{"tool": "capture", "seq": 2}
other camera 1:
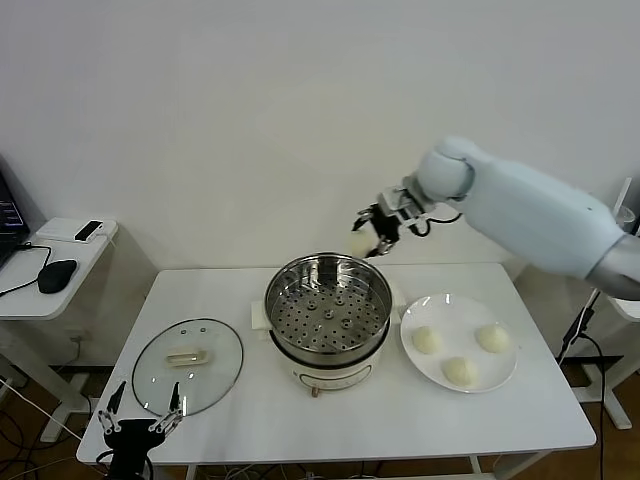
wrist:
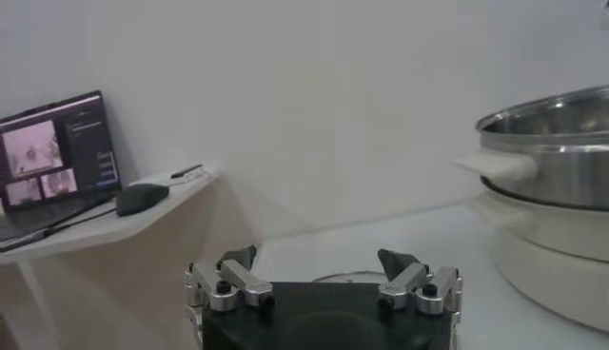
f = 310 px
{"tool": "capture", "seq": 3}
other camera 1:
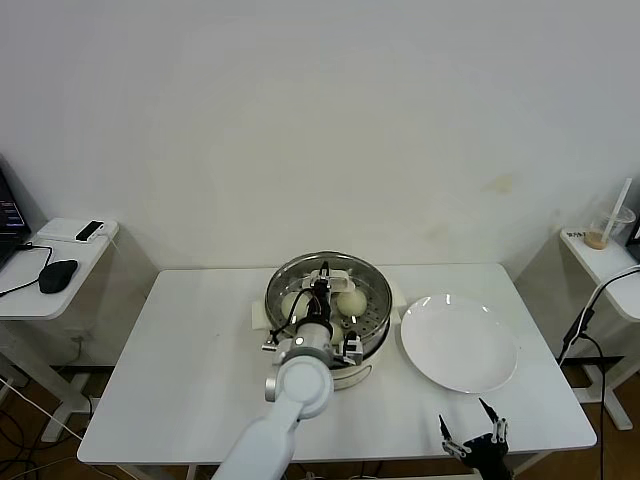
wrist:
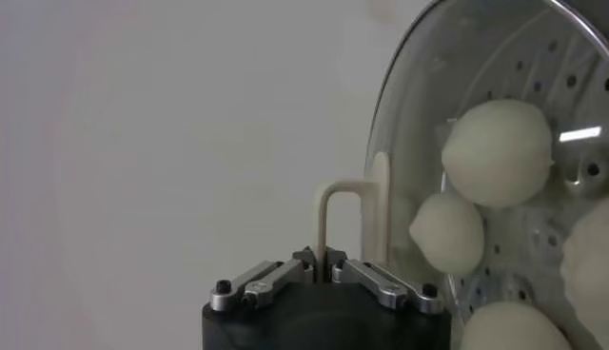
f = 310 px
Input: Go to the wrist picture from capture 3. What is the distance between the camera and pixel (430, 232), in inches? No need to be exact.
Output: around 11 inches
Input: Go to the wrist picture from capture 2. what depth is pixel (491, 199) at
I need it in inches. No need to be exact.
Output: around 15 inches
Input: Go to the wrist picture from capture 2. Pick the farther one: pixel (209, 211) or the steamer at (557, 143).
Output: pixel (209, 211)
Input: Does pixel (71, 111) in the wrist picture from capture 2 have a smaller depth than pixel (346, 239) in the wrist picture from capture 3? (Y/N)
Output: N
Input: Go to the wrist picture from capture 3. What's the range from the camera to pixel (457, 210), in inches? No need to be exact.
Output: around 11 inches
